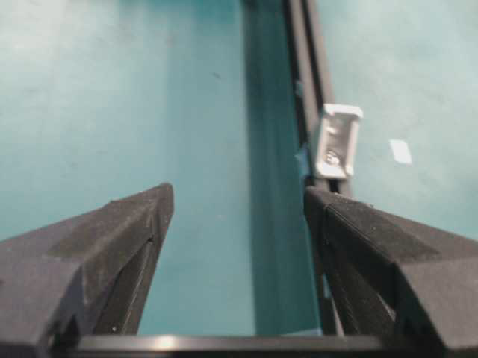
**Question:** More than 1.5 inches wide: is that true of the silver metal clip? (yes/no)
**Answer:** No

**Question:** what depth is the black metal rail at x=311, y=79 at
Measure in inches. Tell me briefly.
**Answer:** The range from the camera to the black metal rail at x=311, y=79 is 11 inches.

